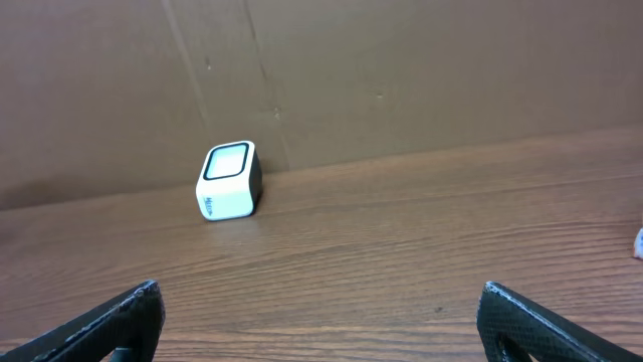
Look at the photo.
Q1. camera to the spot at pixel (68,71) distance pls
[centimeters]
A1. Depth: 64.0 centimeters.

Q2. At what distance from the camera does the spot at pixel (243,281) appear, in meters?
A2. Looks like 0.387 meters.

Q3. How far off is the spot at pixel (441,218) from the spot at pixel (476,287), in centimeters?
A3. Somewhere around 12.0 centimeters.

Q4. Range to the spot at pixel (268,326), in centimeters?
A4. Somewhere near 31.9 centimeters.

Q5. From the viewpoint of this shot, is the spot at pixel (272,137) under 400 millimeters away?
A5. No.

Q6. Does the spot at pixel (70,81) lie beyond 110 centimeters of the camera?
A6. No.

